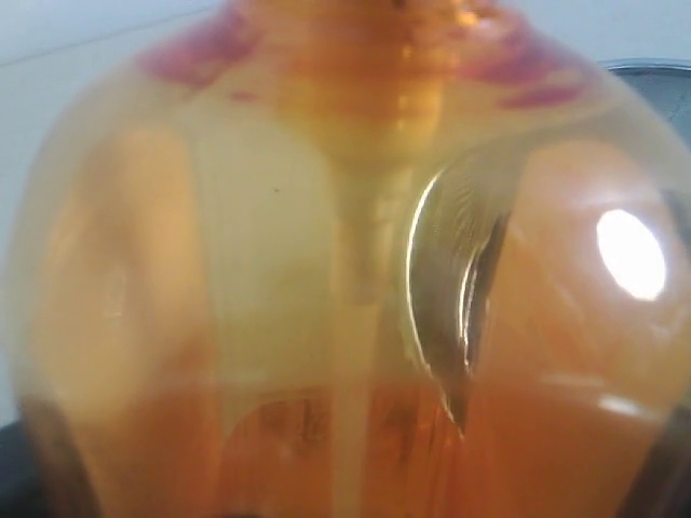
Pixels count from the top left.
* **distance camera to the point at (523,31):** 39.7 cm
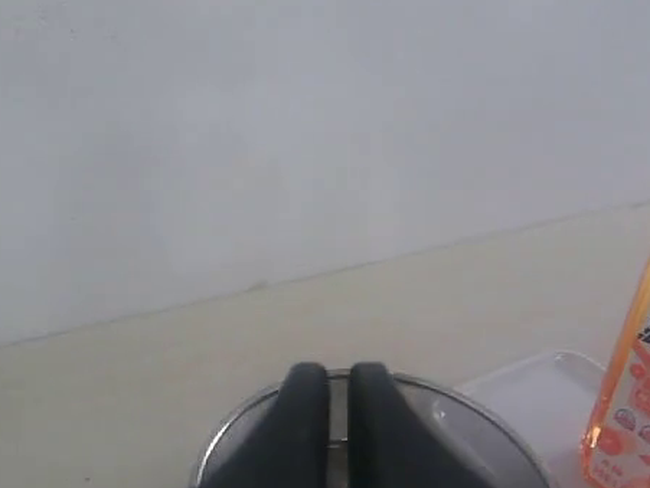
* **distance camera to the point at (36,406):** 57.6 cm
